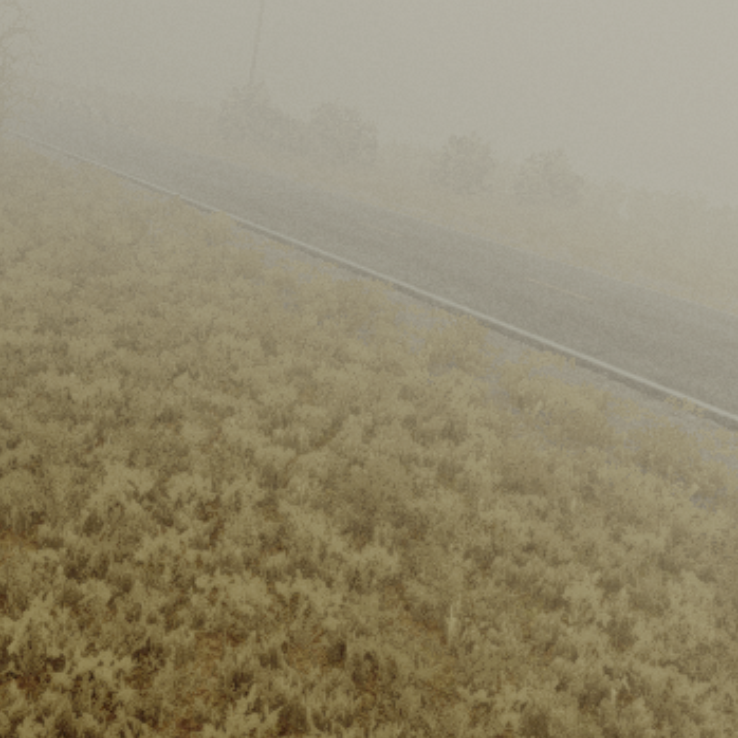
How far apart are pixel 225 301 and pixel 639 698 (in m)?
9.47

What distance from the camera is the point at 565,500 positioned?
30.4 ft

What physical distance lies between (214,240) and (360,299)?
533 centimetres

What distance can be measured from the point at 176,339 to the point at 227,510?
14.0 ft

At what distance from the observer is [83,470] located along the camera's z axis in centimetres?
754

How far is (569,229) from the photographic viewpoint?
89.5 ft

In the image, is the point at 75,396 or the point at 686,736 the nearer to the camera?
the point at 686,736

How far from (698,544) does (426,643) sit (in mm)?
3903

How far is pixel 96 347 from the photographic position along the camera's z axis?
9941 millimetres

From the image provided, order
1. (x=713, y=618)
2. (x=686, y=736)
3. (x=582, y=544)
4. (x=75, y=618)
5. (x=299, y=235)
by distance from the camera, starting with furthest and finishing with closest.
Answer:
1. (x=299, y=235)
2. (x=582, y=544)
3. (x=713, y=618)
4. (x=686, y=736)
5. (x=75, y=618)

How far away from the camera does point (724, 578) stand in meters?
8.09

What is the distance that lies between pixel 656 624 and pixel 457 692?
212cm

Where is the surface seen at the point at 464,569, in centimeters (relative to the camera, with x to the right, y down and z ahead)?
(86, 192, 730)

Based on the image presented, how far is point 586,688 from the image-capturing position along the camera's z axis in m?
6.69

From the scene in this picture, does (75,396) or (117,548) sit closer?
(117,548)

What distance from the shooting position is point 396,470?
27.1ft

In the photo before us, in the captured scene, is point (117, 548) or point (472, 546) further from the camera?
point (472, 546)

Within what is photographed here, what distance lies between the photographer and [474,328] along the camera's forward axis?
13.4 meters

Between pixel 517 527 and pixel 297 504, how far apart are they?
2407 mm

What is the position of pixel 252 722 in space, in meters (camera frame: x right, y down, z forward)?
(-0.82, 2.32, 4.82)

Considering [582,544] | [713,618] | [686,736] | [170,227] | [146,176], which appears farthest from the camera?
[146,176]
